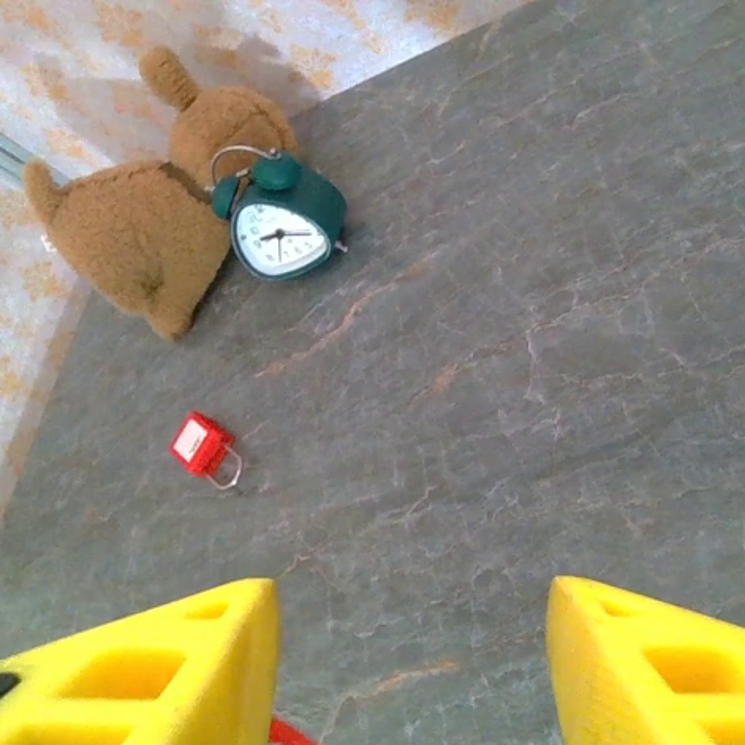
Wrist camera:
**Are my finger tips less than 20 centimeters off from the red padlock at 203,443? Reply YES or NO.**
NO

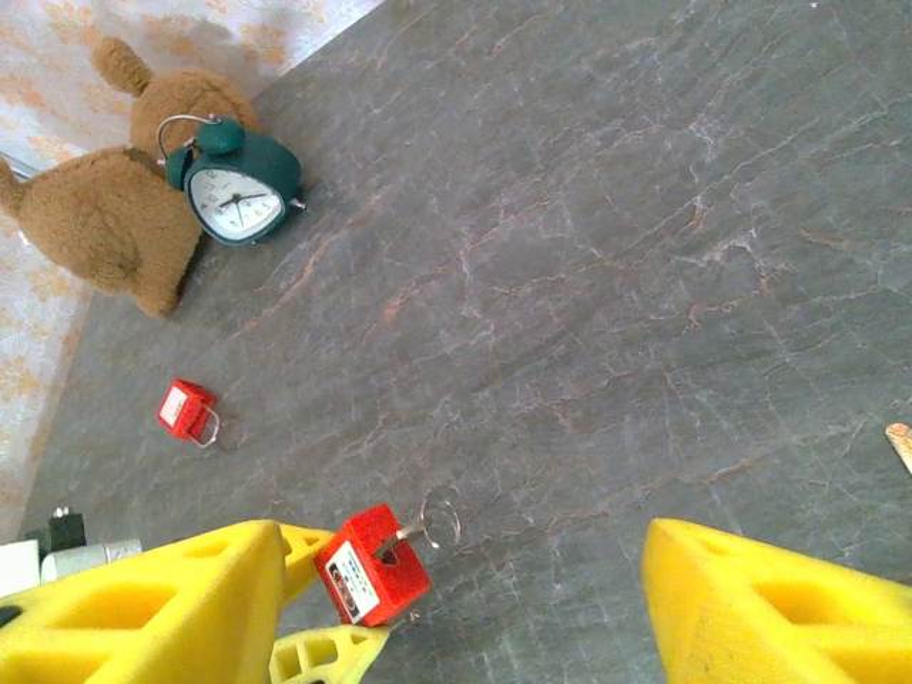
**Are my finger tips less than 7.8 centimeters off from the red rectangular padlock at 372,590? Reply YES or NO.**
NO

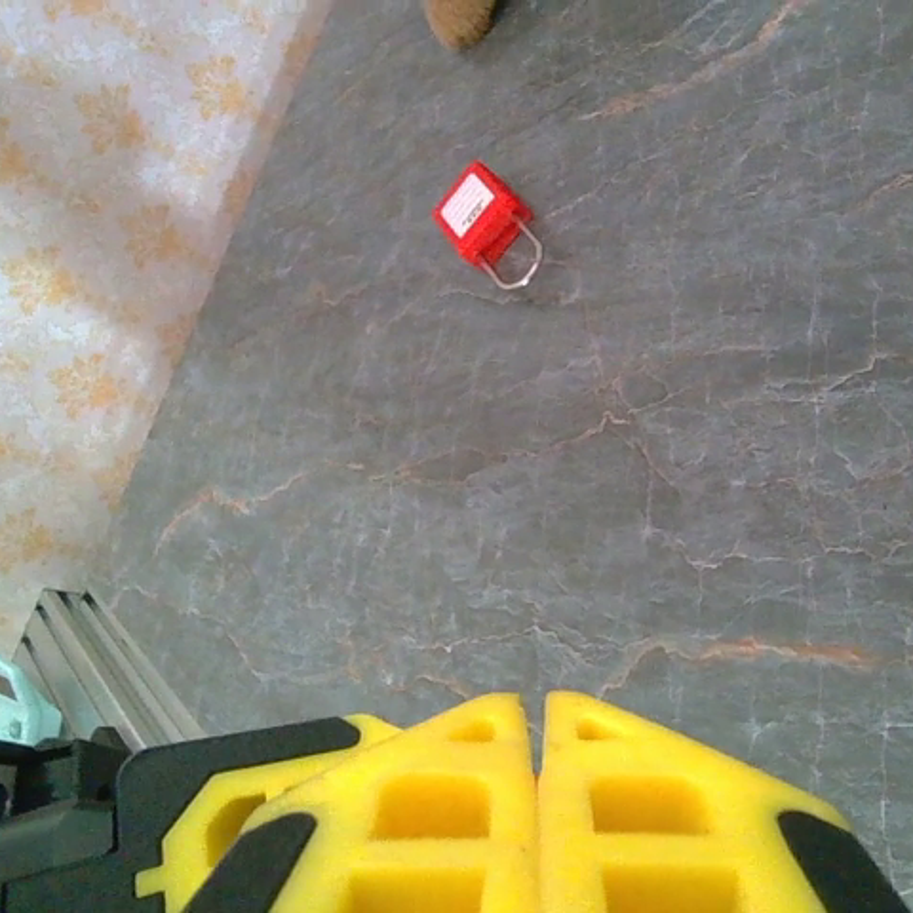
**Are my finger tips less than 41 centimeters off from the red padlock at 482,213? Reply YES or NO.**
YES

